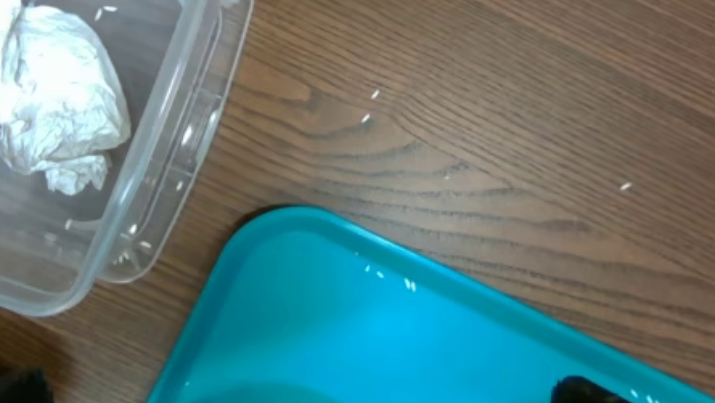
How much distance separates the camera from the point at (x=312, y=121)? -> 30.4 centimeters
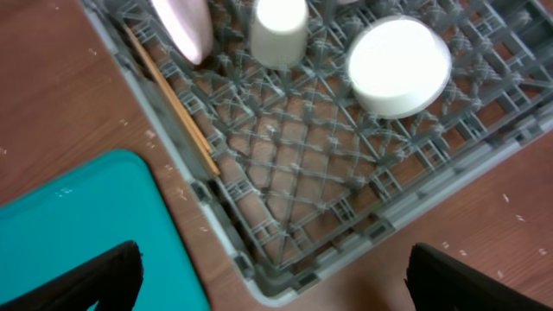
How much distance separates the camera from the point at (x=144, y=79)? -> 36.8 centimeters
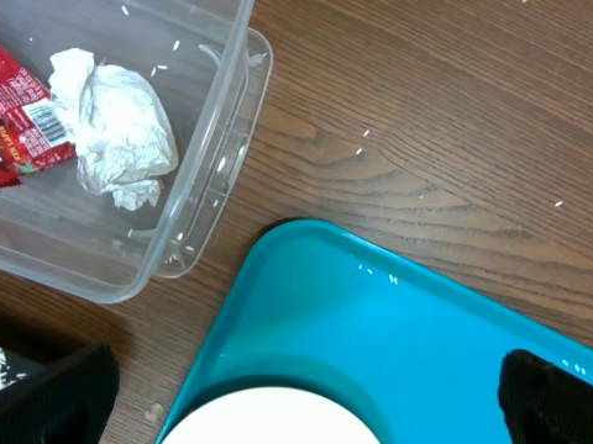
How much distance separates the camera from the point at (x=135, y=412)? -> 30.9 centimeters
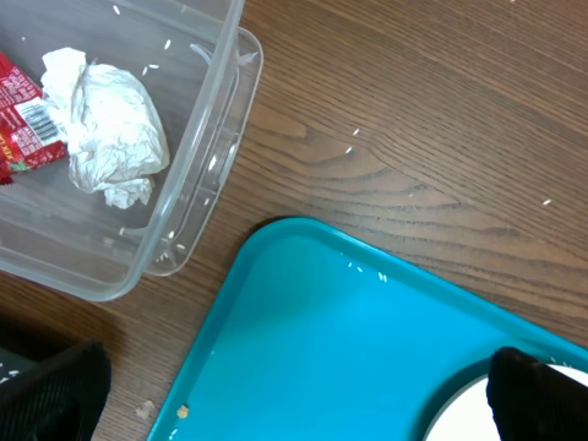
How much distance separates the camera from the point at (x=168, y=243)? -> 29.9 centimeters
